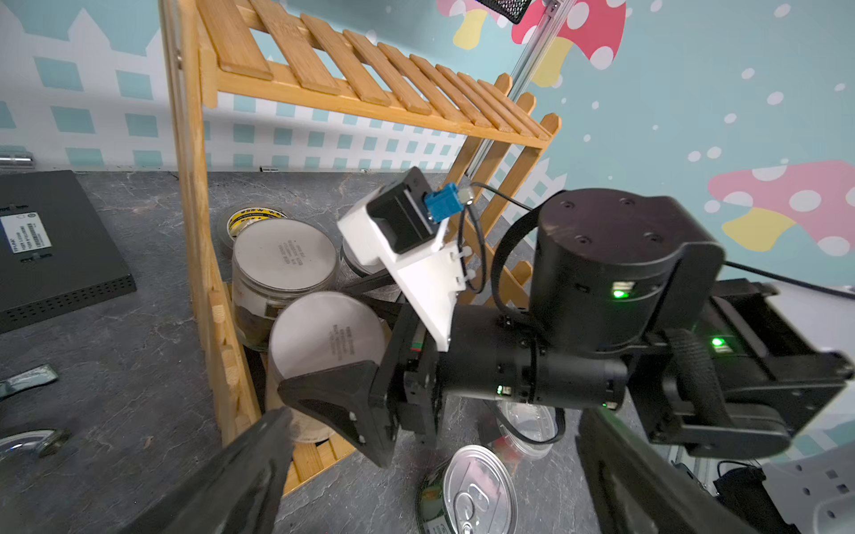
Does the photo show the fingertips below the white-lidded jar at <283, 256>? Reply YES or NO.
YES.

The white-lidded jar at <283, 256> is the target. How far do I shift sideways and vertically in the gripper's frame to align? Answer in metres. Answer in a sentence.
To center the white-lidded jar at <283, 256> on the tool axis, the gripper moves 0.130 m to the left and 0.029 m down.

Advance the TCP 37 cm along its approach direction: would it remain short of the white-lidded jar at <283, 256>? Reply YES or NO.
NO

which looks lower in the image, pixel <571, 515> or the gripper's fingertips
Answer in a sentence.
Pixel <571, 515> is lower in the image.

